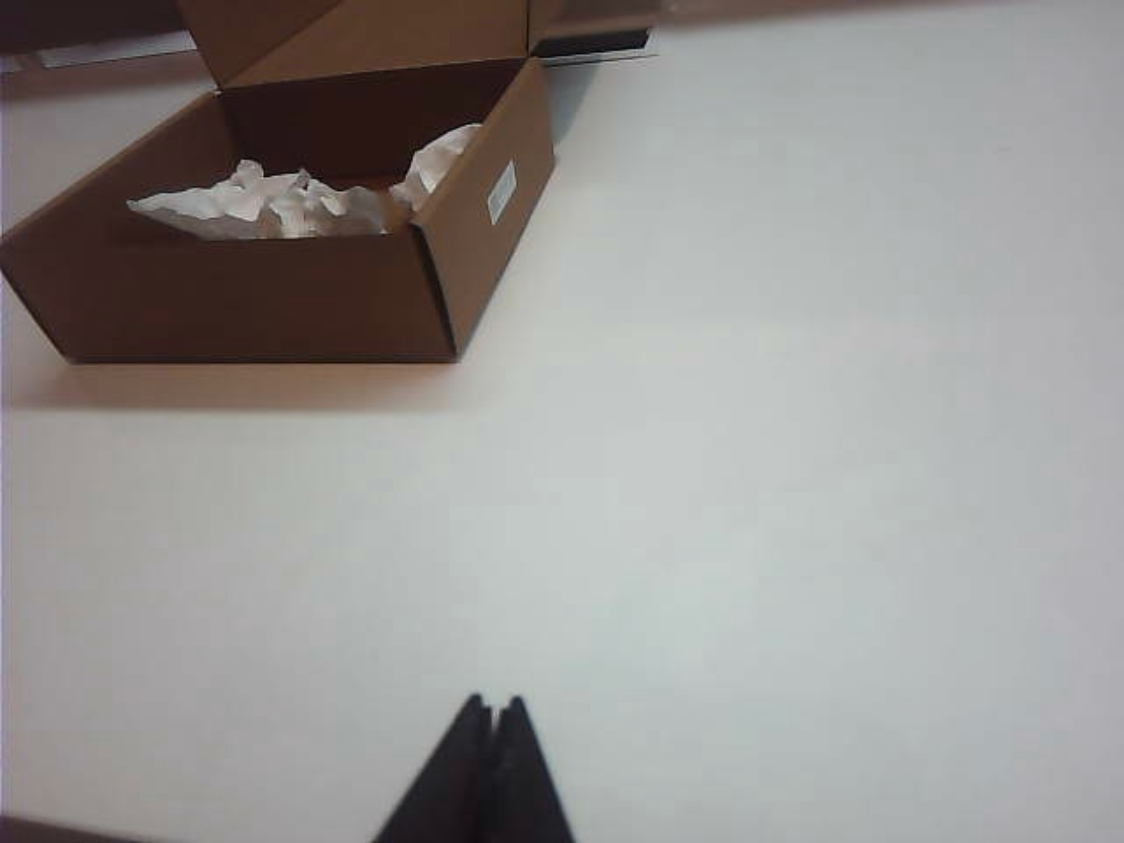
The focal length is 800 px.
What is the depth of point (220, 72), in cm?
47.4
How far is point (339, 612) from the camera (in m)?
0.24
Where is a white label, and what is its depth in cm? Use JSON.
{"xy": [501, 194], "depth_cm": 37.3}
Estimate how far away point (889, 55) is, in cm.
49.8
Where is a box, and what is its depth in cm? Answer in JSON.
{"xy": [334, 86], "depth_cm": 45.6}
